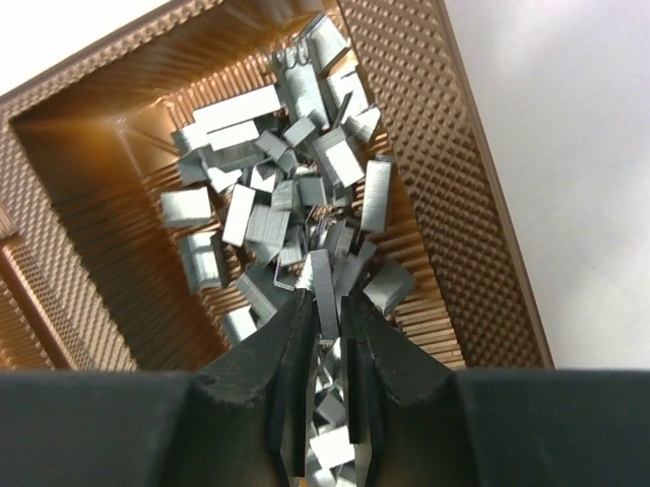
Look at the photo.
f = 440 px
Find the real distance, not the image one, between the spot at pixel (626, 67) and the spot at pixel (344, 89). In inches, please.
~3.3 in
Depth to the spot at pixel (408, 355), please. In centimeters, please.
~8.8 cm
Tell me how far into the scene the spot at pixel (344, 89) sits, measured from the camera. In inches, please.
~5.3 in
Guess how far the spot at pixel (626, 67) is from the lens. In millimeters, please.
~127 mm
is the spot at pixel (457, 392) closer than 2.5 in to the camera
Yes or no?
yes
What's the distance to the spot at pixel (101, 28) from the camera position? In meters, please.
~0.157 m
